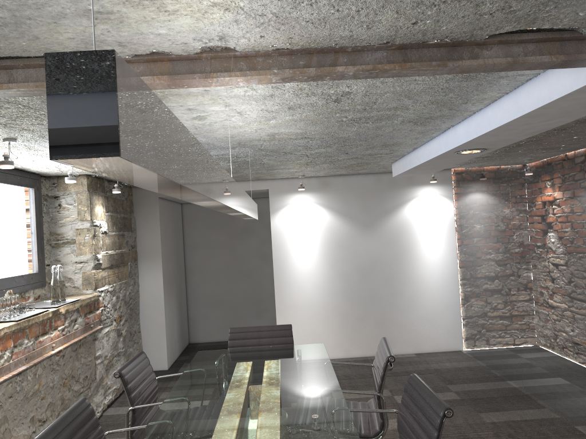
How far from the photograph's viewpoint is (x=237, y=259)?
24.0 feet

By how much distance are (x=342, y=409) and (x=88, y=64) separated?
2.11m

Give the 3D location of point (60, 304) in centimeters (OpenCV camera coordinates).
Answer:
(-178, 65, 390)

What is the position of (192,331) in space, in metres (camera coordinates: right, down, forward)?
(-1.44, 1.60, 7.26)

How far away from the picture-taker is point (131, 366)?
2.89 m

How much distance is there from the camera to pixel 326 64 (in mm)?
1743

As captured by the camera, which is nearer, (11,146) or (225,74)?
(225,74)

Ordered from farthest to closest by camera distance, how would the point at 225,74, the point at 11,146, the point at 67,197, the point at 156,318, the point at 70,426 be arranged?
the point at 156,318 > the point at 67,197 > the point at 11,146 > the point at 70,426 > the point at 225,74

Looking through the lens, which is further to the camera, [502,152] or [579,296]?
[502,152]

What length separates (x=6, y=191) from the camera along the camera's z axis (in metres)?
3.89

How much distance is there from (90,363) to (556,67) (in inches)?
159

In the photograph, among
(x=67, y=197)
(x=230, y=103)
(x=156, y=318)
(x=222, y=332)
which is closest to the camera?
(x=230, y=103)

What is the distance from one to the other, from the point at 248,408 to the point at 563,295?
2625 millimetres

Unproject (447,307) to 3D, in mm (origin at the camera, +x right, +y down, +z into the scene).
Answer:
(1820, 1043, 5987)

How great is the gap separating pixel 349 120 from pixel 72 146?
2.51 meters

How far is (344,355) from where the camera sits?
234 inches

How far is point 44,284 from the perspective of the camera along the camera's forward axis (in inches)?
172

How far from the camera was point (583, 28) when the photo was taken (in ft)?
5.64

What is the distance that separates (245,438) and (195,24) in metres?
1.56

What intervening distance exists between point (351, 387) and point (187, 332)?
3097 millimetres

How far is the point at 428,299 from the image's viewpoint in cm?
598

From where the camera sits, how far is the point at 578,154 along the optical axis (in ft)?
11.4
